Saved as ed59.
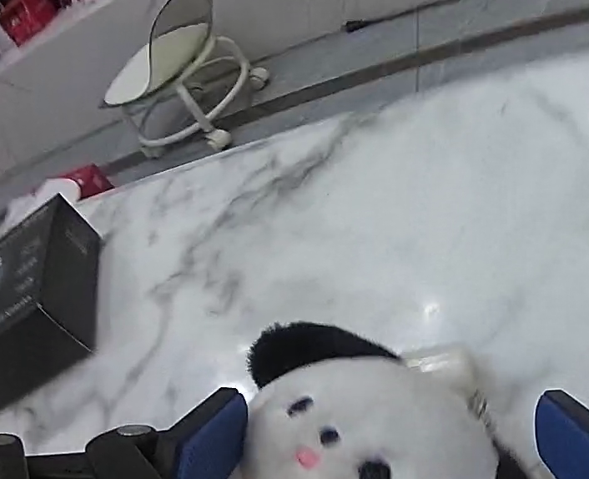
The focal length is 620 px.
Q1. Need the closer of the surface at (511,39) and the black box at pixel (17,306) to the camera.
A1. black box at pixel (17,306)

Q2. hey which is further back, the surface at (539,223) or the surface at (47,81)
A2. surface at (47,81)

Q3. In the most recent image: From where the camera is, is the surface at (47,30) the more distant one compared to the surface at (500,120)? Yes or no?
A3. yes

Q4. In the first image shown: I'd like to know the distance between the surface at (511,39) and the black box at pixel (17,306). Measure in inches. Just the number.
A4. 38.7

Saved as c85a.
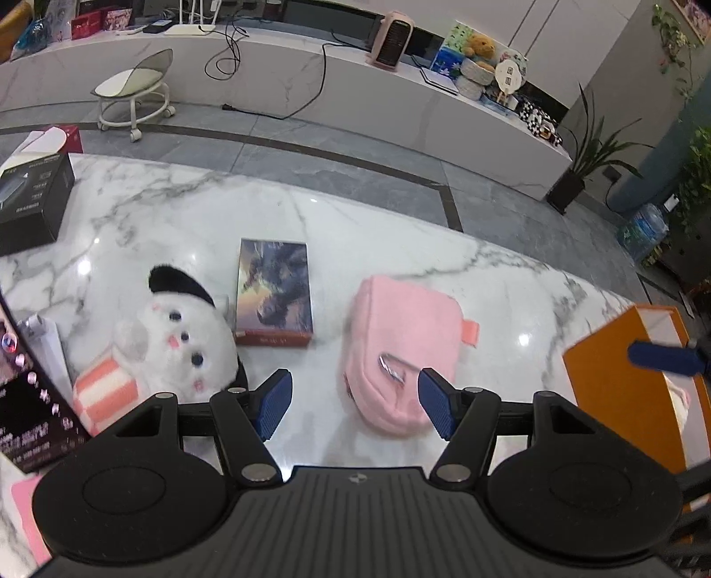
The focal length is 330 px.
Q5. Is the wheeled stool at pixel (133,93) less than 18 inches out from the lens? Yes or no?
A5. no

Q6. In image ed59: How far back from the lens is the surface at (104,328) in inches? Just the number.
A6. 13.1

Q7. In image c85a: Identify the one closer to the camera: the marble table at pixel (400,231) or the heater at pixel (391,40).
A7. marble table

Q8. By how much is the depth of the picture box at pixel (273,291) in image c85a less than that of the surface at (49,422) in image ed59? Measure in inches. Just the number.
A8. 2.3

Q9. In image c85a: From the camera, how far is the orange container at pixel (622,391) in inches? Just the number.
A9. 10.2

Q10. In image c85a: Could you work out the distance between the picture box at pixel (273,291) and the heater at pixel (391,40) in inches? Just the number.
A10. 45.1

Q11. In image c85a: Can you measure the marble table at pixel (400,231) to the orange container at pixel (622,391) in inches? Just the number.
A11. 12.3

